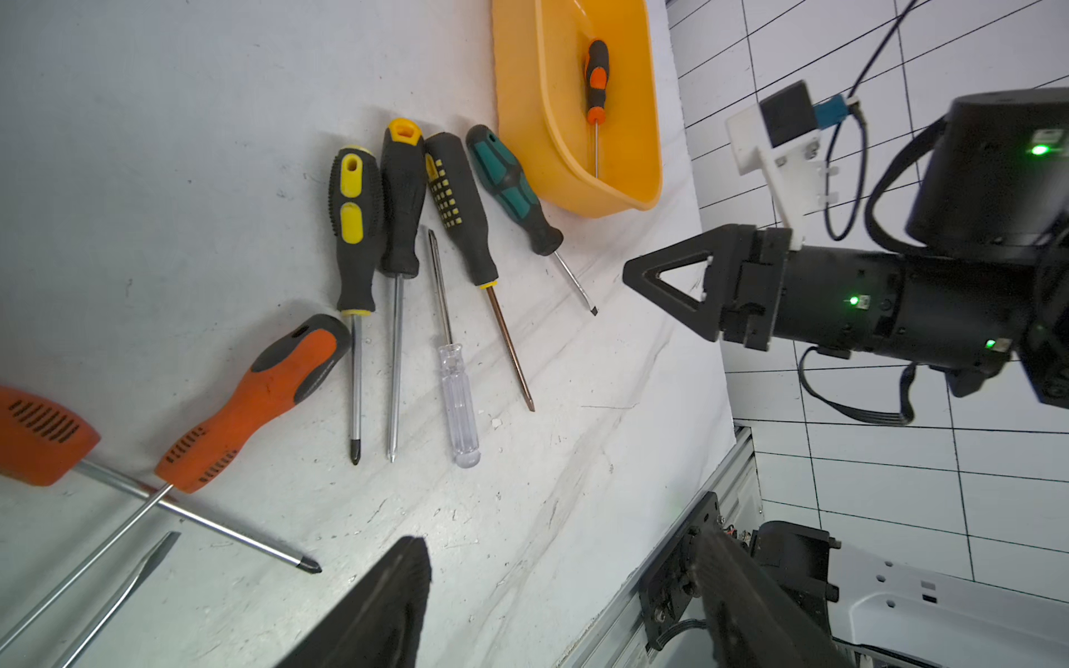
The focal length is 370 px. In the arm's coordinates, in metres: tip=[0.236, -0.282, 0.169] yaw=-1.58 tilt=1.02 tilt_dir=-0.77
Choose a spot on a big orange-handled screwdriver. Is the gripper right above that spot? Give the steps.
Big orange-handled screwdriver: pixel (291, 367)
Going straight down, the gripper lands at: (550, 546)
Gap right in the picture ≈ -0.030 m
Gap up in the picture ≈ 0.050 m
Picture right, in the arm's axes = (cos(yaw), sin(yaw)) = (cos(-1.58), sin(-1.58)) = (-0.009, -1.000)
Picture up, in the arm's axes = (-sin(yaw), cos(yaw)) = (1.000, -0.009)
Move = gap right × picture right + gap up × picture up = -0.030 × (-0.009, -1.000) + 0.050 × (1.000, -0.009) = (0.050, 0.030) m
New position = tip + move = (0.236, -0.282) + (0.050, 0.030) = (0.286, -0.252) m
Length of the move = √(0.050² + 0.030²) = 0.058 m
Lined up (within 0.02 m)? 0.058 ≥ 0.02, so no
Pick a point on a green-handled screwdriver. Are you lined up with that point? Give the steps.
Green-handled screwdriver: pixel (499, 170)
Going straight down, the gripper lands at: (550, 546)
Gap right in the picture ≈ 0.075 m (as if seen from straight overhead; perspective puts the point's pixel left of the landing spot)
Gap up in the picture ≈ 0.188 m
Picture right, in the arm's axes = (cos(yaw), sin(yaw)) = (cos(-1.58), sin(-1.58)) = (-0.009, -1.000)
Picture up, in the arm's axes = (-sin(yaw), cos(yaw)) = (1.000, -0.009)
Move = gap right × picture right + gap up × picture up = 0.075 × (-0.009, -1.000) + 0.188 × (1.000, -0.009) = (0.187, -0.077) m
New position = tip + move = (0.236, -0.282) + (0.187, -0.077) = (0.423, -0.359) m
Length of the move = √(0.187² + (-0.077)²) = 0.202 m
Lined up (within 0.02 m)? 0.202 ≥ 0.02, so no
